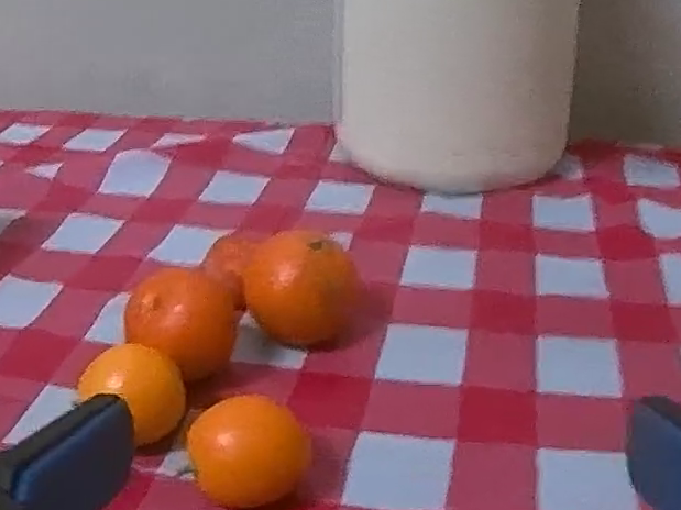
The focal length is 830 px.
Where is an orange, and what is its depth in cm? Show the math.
Pixel: (249, 450)
Endpoints: (233, 398), (268, 503)
Size in the image = sqrt((268 - 233)^2 + (503 - 398)^2) = 111 px
True size: about 3.0 cm
Depth = focal length * true size / size in the image = 830 * 3.0 / 111 = 22.4 cm
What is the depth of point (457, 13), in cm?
37.4
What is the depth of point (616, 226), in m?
0.381
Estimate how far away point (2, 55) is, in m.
0.562
